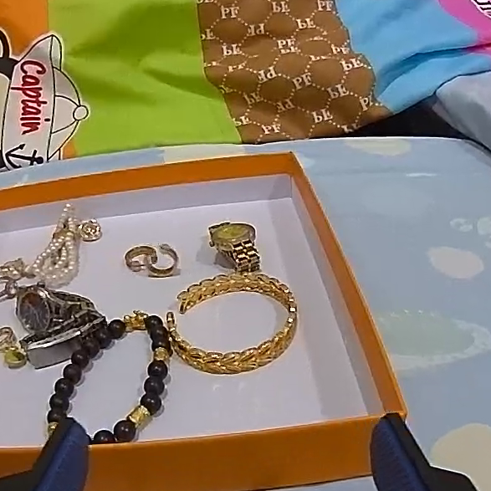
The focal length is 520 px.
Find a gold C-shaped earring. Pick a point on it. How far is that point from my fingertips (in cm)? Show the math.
Where the fingertips would meet: pixel (233, 440), depth ~ 12.9 cm
Gold C-shaped earring: pixel (140, 258), depth ~ 28.1 cm
Ahead = object depth - fingertip depth = 28.1 - 12.9 = 15.2 cm
Right of the fingertips ~ -5.0 cm
Down from the fingertips ~ -5.8 cm
Straight-line distance = sqrt(ahead**2 + right**2 + down**2) = sqrt(15.2**2 + (-5.0)**2 + (-5.8)**2) = 17.0 cm
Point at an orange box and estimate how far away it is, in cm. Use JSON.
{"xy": [269, 442], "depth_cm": 14.6}
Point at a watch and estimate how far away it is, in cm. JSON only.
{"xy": [232, 238], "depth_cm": 26.2}
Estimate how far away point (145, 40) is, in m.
0.457
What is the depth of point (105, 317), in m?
0.241
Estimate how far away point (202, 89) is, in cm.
46.9
